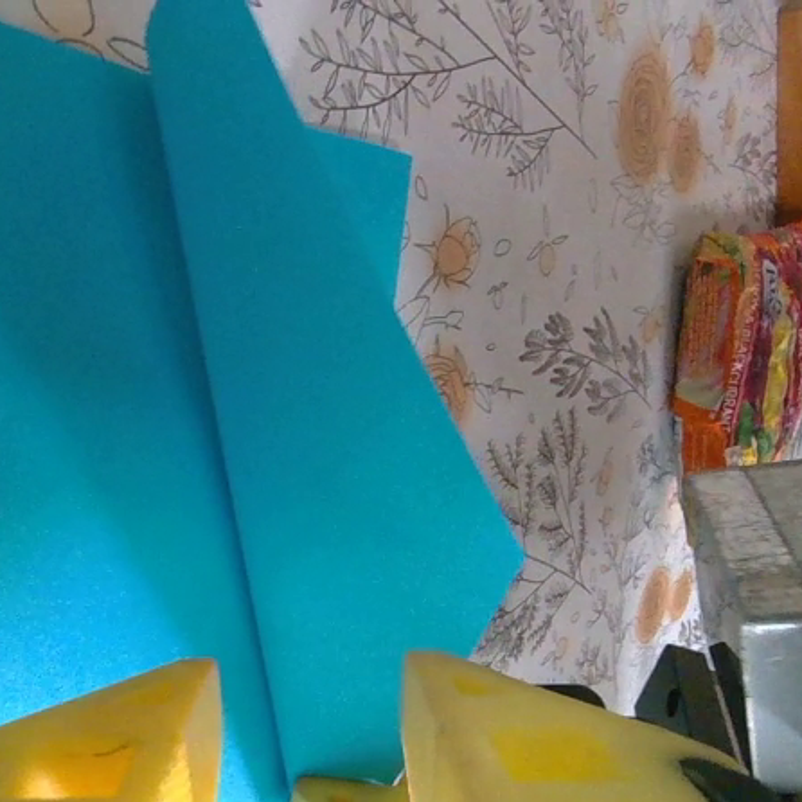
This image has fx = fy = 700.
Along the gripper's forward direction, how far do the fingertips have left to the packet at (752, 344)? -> 20.2 centimetres in the pointing direction.
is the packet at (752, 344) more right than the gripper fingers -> Yes.
